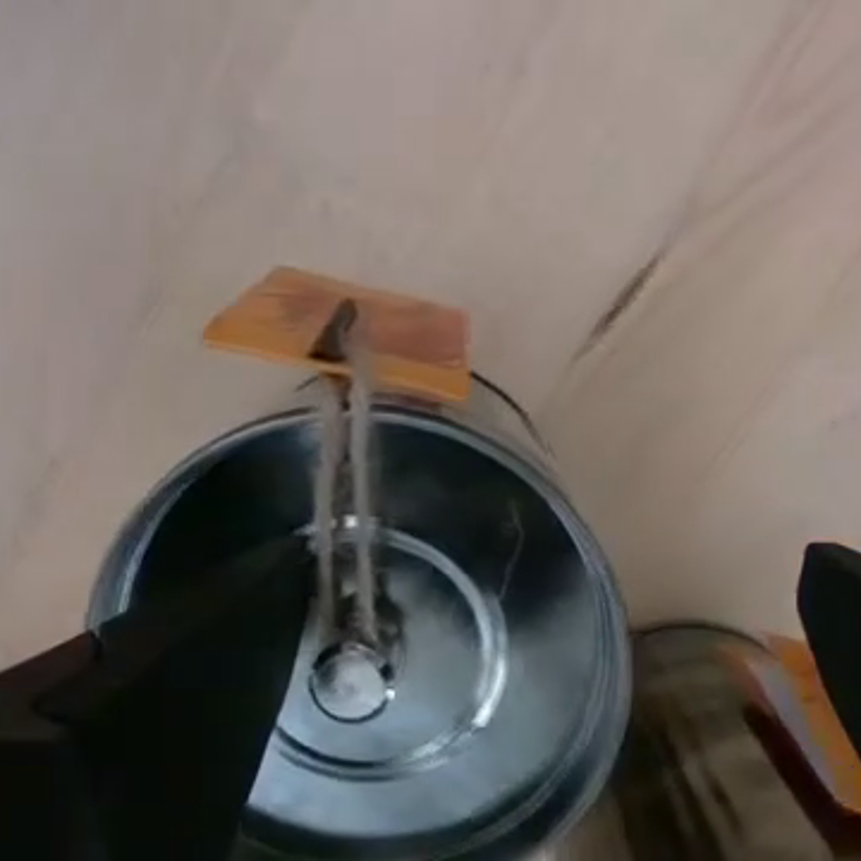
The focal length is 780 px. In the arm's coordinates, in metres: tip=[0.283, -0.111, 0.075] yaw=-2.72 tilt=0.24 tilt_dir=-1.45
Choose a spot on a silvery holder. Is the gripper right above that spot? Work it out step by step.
Silvery holder: pixel (357, 634)
Spot straight below the gripper: (549, 573)
Offset right in the picture ≈ -0.027 m
Offset up in the picture ≈ -0.007 m
Picture right, in the arm's axes = (cos(yaw), sin(yaw)) = (cos(-2.72), sin(-2.72)) = (-0.912, -0.409)
Picture up, in the arm's axes = (-sin(yaw), cos(yaw)) = (0.409, -0.912)
Move = offset right · picture right + offset up · picture up = -0.027 · (-0.912, -0.409) + (-0.007) · (0.409, -0.912) = (0.022, 0.017) m
New position = tip + move = (0.283, -0.111) + (0.022, 0.017) = (0.305, -0.094) m
Distance to move = √(0.022² + 0.017²) = 0.028 m
Lined up (within 0.02 m)? 0.028 ≥ 0.02, so no
